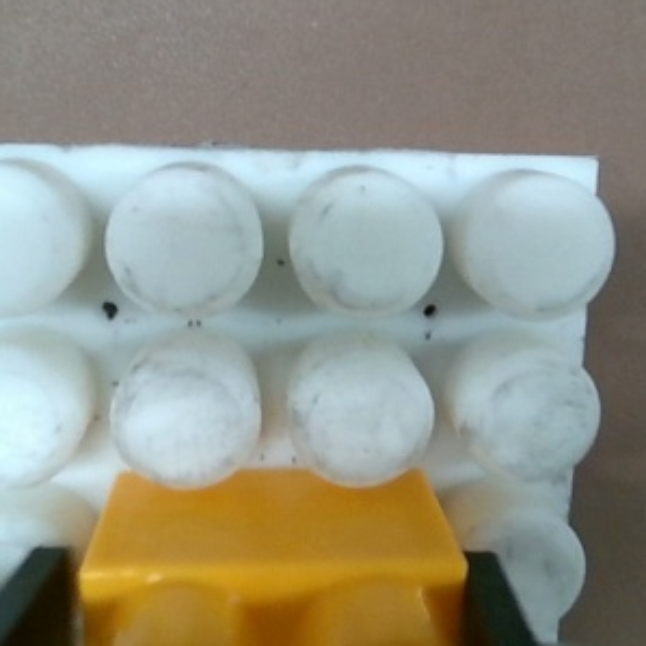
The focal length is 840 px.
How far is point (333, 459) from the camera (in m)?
0.146
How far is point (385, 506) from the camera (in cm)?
15.2
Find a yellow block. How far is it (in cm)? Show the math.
Position in the image: (268, 593)
Edges: (83, 622), (463, 622)
Size in the image = 463 - 83 = 380 px
Real size: about 6.2 cm
Depth = focal length * real size / size in the image = 840 * 6.2 / 380 = 13.7 cm
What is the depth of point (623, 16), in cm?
16.2
